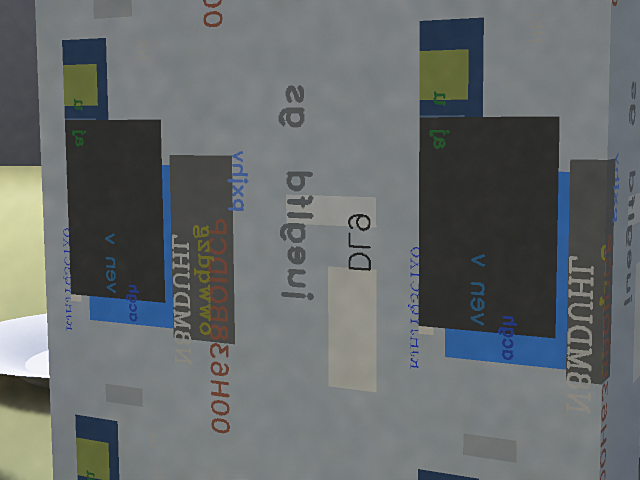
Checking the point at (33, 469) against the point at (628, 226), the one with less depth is the point at (628, 226).
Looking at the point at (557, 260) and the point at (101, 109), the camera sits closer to the point at (557, 260).
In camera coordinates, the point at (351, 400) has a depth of 31 cm.
